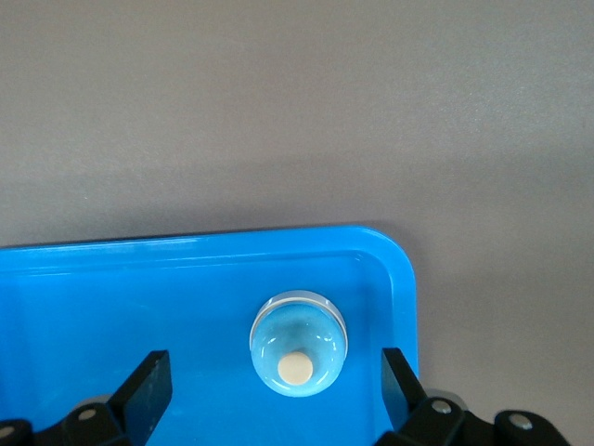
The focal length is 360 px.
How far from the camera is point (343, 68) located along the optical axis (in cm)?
21.9

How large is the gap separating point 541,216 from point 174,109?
24.1 cm

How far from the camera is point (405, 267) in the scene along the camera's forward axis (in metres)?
0.201

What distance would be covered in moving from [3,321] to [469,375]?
328 mm

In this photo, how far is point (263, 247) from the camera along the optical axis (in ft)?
0.674

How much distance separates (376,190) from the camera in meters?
0.228

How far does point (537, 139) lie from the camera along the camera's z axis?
0.216 metres

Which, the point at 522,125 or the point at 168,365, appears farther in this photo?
the point at 522,125

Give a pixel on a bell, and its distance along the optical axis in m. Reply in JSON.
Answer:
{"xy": [299, 343], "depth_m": 0.206}

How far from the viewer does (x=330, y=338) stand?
211mm

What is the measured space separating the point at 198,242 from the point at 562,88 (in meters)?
0.234

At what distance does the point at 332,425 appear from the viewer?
0.819 feet

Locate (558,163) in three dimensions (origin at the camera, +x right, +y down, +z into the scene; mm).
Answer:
(158, -37, 217)

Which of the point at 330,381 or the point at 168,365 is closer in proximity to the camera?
the point at 168,365

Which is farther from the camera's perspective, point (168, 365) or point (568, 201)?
point (568, 201)

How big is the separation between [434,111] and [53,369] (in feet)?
1.040

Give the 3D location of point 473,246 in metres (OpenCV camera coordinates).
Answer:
(0.111, 0.014, 0.228)

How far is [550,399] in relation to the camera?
23.8 centimetres
